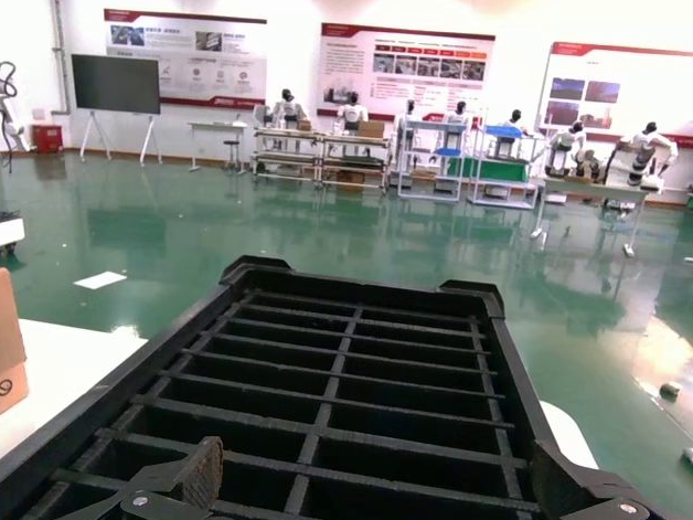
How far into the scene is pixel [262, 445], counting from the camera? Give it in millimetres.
around 321 millimetres
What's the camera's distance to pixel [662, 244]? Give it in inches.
around 206.9 inches
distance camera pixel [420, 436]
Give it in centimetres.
around 34.2 centimetres
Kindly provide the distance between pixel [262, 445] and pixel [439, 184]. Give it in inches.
around 254.8 inches
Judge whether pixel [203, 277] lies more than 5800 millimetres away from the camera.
no
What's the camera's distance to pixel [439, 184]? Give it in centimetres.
around 649.8 centimetres
